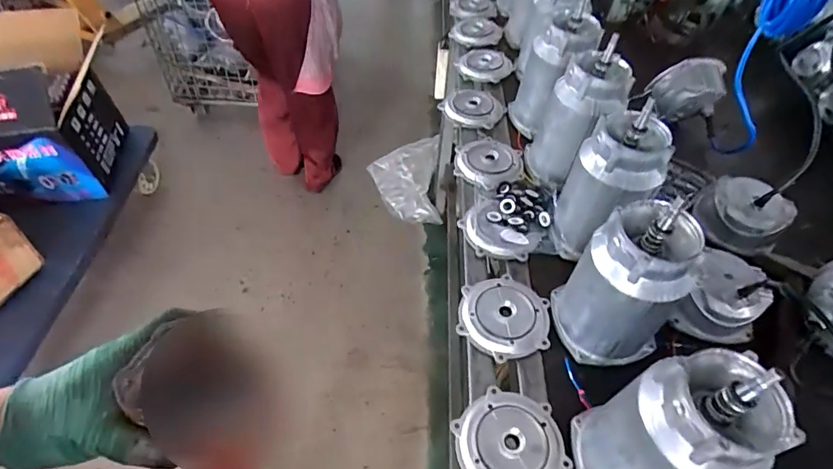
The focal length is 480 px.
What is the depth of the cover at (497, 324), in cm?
67.6
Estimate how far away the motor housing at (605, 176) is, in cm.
70.1
